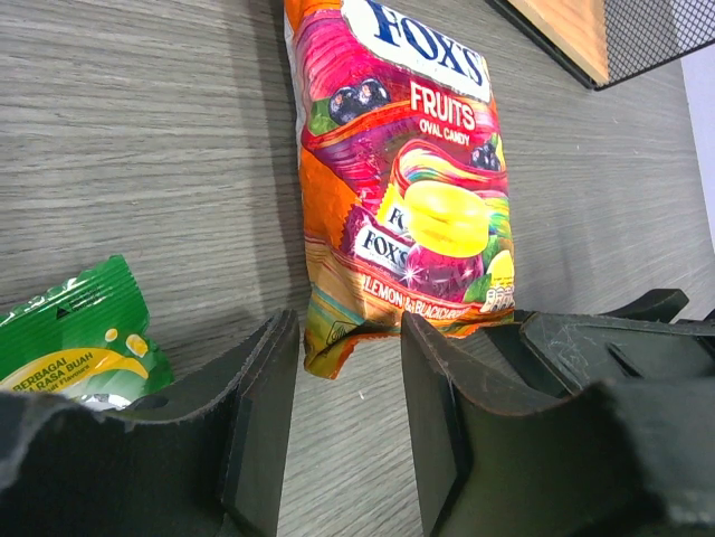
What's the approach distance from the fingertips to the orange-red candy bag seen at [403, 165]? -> 48 mm
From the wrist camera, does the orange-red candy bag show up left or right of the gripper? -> Right
